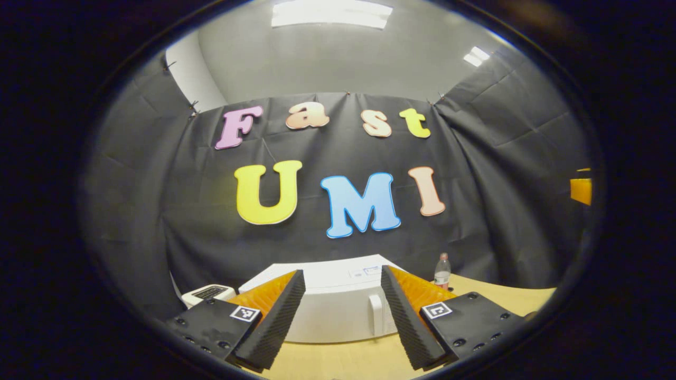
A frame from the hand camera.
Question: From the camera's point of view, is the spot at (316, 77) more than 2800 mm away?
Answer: no

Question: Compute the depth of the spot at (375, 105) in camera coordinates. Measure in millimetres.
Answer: 1014

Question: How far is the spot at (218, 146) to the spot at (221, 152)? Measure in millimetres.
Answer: 72

